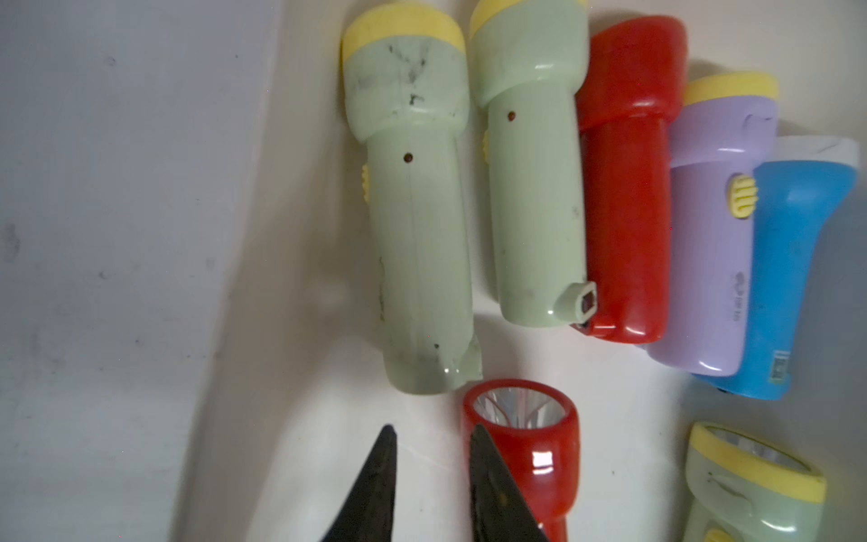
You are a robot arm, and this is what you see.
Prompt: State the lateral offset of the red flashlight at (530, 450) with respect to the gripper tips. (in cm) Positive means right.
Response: +3.4

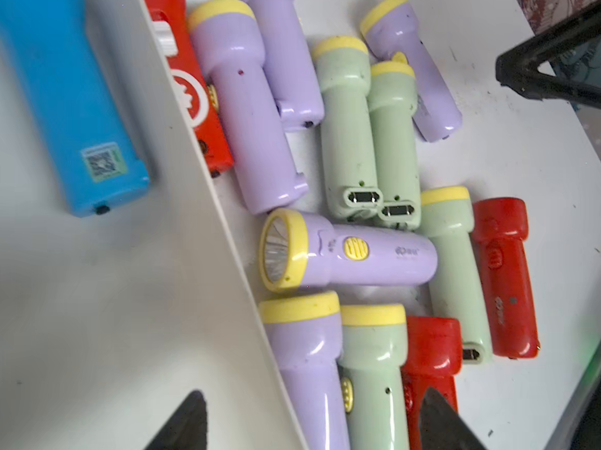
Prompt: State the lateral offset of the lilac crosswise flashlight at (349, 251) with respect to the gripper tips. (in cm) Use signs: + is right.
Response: +2.2

